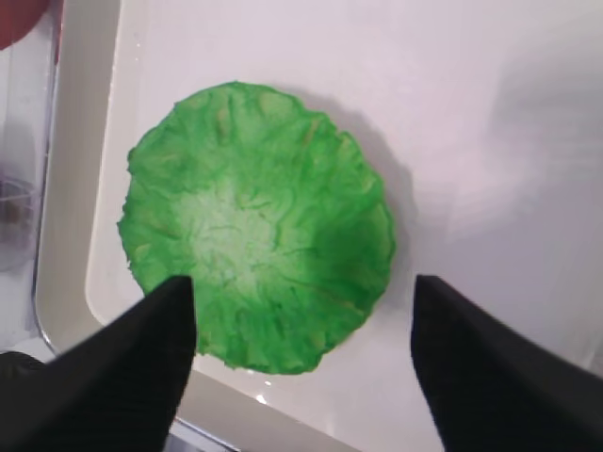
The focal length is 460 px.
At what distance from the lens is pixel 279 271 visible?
0.186m

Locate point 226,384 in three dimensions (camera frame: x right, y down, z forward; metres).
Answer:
(-0.039, 0.088, 0.234)

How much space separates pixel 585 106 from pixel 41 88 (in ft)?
0.806

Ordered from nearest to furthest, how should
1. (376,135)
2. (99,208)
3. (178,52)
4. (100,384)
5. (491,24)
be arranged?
(100,384) < (491,24) < (376,135) < (178,52) < (99,208)

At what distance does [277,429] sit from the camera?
8.62 inches

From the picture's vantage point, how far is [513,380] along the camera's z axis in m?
0.071

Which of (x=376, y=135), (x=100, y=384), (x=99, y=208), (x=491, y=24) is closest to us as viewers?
(x=100, y=384)

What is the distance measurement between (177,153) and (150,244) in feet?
0.143

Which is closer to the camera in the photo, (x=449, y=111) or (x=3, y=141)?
(x=449, y=111)

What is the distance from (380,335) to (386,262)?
0.162 feet

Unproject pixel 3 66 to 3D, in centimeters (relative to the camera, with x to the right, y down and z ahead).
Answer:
(-16.1, -7.8, 24.8)

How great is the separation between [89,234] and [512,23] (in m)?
0.216

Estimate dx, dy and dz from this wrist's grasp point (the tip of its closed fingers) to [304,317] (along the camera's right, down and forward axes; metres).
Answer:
(0.001, 0.017, 0.061)

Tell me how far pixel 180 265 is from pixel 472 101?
137 millimetres

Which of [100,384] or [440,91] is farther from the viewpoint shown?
[440,91]

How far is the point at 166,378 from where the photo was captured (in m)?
0.100

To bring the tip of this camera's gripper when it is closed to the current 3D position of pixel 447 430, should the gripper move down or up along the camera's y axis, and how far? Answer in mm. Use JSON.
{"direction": "down", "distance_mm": 22}

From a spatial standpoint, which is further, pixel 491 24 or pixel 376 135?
pixel 376 135

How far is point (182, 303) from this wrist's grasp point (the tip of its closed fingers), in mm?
32

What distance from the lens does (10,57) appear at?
245mm

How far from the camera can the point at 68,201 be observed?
227mm

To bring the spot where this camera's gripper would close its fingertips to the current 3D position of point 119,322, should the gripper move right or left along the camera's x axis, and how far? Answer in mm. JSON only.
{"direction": "left", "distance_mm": 36}

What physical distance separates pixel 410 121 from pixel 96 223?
0.168 meters

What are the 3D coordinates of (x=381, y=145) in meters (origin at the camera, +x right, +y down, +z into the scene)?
(0.031, -0.027, 0.185)

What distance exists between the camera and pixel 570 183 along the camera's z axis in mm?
164

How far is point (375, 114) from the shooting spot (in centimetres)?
18.3

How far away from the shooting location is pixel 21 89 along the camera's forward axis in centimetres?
24.5
